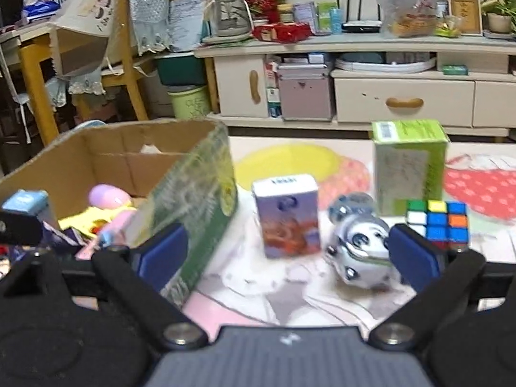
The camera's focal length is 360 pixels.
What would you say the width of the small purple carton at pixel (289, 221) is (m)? 0.047 m
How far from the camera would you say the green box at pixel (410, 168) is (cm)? 29.8 cm
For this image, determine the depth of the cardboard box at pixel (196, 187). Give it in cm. 26.5 cm
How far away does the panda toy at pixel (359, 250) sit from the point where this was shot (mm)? 234 mm
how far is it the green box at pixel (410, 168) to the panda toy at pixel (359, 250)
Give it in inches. 3.9 in
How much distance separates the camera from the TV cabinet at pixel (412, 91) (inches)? 46.1 in
